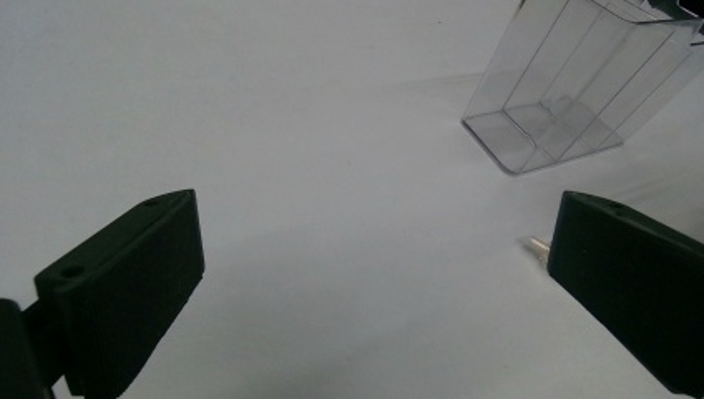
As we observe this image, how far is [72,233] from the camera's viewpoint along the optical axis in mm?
163

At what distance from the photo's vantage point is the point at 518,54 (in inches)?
8.08

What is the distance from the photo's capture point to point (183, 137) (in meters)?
0.21

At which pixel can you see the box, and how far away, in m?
[573, 92], 0.186 m

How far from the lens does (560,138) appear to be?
0.725 ft

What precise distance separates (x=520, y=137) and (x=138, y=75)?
24.8cm

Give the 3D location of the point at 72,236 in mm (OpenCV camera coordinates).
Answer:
(-127, 17, 162)

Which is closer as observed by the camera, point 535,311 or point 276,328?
point 276,328

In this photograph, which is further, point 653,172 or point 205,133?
point 653,172

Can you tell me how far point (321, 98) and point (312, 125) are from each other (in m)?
0.03

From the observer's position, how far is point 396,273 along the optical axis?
0.18m

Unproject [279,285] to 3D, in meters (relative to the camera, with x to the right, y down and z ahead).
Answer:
(-0.033, 0.039, 0.165)

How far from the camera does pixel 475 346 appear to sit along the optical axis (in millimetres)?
163

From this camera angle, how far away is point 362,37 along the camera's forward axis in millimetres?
314

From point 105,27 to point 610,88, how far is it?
0.33 meters

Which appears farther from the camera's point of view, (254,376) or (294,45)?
(294,45)

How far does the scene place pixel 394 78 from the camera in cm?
28.3

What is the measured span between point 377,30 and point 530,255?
0.777 feet
